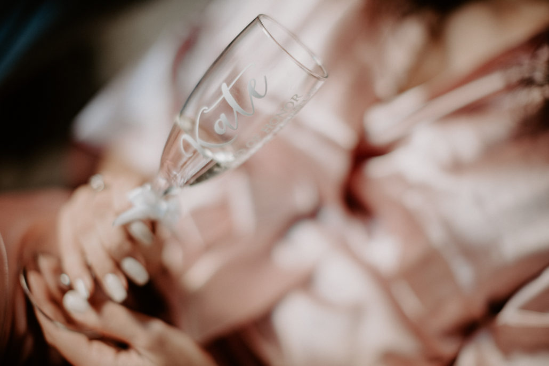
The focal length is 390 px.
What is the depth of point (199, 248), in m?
0.308
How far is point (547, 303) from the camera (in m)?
0.274
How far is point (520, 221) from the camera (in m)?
0.292
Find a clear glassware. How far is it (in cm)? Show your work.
Position in the image: (206, 137)
Endpoints: (37, 309), (300, 42)
Size in pixels = √((300 − 37)² + (309 − 42)²) = 375 px
Actual size ≈ 20.0 cm
Depth = focal length × actual size / size in pixels = 390 × 20.0 / 375 = 20.8 cm
